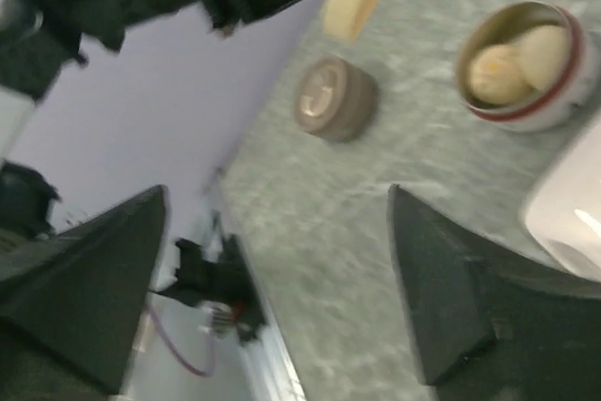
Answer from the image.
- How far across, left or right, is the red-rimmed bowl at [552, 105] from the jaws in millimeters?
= 223 right
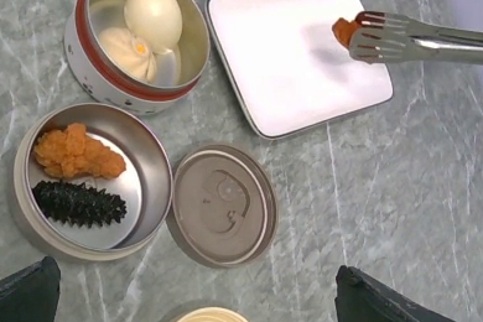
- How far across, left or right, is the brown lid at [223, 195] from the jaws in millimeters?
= 11 right
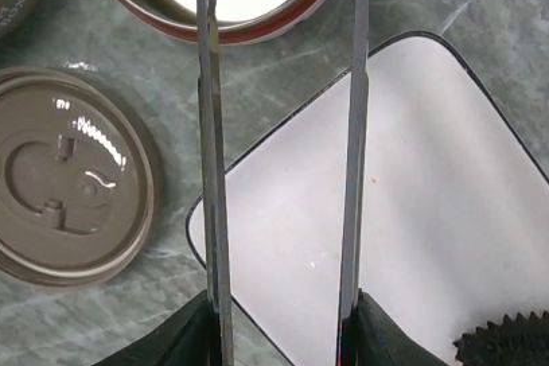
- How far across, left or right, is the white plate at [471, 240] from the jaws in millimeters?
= 90 right
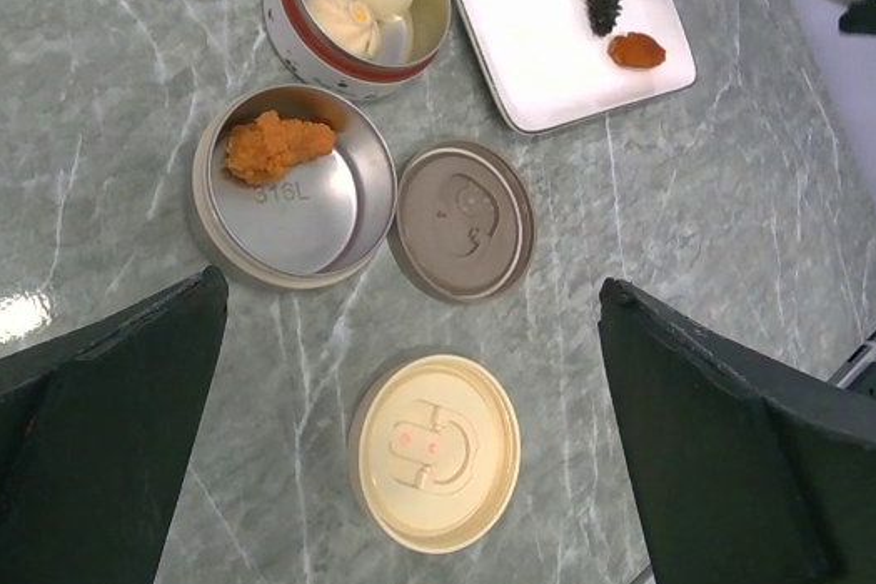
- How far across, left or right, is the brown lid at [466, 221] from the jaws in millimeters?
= 24 right
